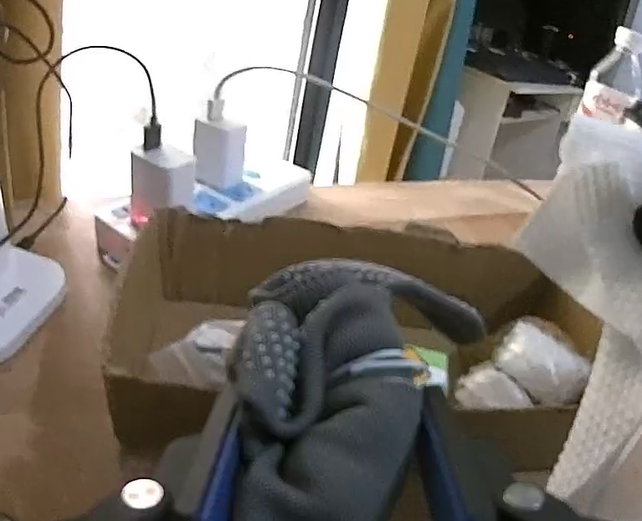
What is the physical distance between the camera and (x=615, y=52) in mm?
441

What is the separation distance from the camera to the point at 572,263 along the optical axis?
180 mm

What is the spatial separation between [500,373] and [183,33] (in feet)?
5.39

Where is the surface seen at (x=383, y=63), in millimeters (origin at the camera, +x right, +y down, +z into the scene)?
(124, -392, 965)

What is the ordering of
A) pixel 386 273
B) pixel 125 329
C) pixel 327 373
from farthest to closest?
pixel 125 329, pixel 386 273, pixel 327 373

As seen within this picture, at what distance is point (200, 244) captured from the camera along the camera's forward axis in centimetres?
29.8

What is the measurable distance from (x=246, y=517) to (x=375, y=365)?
44 mm

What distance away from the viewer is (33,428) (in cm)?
22.6

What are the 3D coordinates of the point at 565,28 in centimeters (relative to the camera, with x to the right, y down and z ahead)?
(88.5, -85.3, 158.1)

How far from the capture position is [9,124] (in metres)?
0.41

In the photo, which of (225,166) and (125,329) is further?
(225,166)

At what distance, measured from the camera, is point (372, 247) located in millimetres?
307

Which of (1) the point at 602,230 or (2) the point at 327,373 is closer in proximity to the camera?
(2) the point at 327,373

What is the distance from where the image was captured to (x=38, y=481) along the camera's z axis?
20.2 cm

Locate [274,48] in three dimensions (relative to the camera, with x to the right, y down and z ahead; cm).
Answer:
(-14.0, -64.4, 145.9)

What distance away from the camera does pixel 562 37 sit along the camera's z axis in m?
1.60

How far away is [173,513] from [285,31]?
4.645ft

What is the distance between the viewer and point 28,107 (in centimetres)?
41.5

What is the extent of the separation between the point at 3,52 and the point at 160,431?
25.3 centimetres

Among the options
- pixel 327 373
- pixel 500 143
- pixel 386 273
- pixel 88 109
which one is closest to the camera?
pixel 327 373

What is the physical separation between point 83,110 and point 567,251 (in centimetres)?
196.3

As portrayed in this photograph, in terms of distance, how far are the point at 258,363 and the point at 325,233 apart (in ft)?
0.65

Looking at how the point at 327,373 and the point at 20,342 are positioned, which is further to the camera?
the point at 20,342
